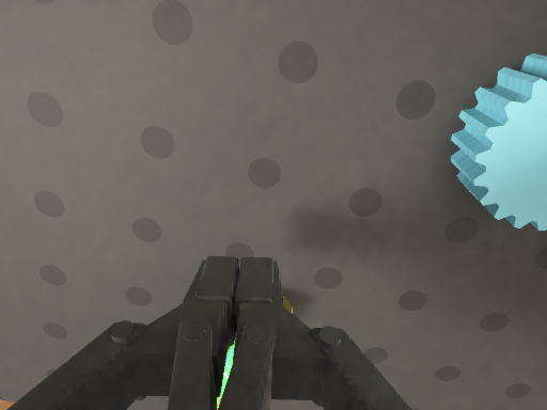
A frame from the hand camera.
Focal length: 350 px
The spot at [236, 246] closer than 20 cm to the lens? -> Yes.
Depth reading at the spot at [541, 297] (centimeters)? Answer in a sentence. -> It's about 13.3 cm away.
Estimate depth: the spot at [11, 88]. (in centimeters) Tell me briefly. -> Looks like 10.5 cm.
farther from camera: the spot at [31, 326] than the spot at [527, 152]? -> Yes.
